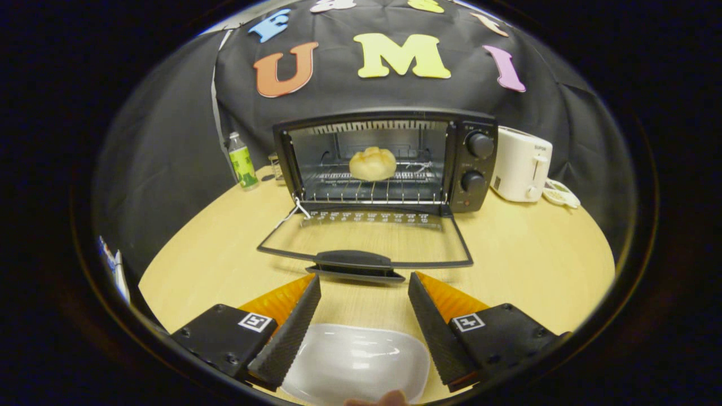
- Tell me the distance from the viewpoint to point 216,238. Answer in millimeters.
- 270mm.
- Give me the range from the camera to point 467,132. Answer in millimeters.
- 202mm.
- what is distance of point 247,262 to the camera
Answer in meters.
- 0.219m.
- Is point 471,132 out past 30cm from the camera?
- No.
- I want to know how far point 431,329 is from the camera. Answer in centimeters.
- 7.6cm.
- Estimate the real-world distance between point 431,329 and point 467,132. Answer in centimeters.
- 25.6cm.
